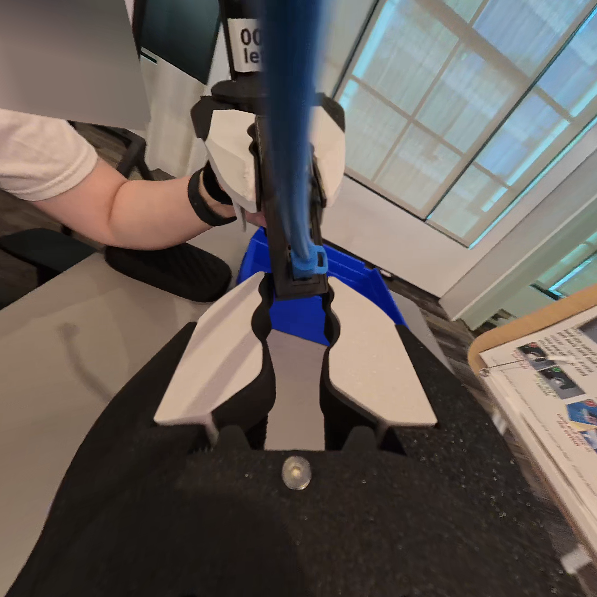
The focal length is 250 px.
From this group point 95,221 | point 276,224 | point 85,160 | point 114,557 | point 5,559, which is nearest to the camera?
point 114,557

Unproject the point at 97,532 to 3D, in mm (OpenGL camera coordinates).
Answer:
(-33, -38, -41)

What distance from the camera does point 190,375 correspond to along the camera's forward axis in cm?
7.2

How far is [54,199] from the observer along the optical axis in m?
0.32

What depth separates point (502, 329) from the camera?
0.39m

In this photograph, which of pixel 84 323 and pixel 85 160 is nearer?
pixel 84 323

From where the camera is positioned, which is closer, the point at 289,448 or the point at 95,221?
the point at 289,448

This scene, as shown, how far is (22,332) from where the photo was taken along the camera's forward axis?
256mm

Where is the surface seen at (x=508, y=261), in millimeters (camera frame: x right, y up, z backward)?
(2344, 419, -2800)

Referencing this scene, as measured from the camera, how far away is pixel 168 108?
7.323 ft

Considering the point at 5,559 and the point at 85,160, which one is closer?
the point at 5,559

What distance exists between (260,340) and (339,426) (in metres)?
0.04

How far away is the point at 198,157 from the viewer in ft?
7.89

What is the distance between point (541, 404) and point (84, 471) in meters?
0.43

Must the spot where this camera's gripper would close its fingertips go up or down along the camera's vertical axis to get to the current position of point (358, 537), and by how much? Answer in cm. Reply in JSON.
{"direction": "down", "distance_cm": 4.9}

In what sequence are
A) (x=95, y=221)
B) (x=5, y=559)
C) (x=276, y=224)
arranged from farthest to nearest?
(x=95, y=221), (x=5, y=559), (x=276, y=224)

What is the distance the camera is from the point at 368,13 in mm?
2026

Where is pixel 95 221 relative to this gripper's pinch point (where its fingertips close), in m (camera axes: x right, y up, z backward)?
(-0.281, 0.097, -0.205)

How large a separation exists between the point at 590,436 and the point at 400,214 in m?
2.95

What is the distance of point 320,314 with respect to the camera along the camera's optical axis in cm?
40.1

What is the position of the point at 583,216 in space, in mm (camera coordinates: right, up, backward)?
(2895, 835, -2542)

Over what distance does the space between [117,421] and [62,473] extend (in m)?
0.23

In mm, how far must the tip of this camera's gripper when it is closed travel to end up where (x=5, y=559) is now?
257

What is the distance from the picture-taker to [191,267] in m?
0.42

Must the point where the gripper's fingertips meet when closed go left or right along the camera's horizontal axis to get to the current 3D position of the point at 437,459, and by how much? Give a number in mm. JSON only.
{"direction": "right", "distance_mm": 31}

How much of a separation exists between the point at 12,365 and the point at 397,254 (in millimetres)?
3319

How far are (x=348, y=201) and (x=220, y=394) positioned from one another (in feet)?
9.84
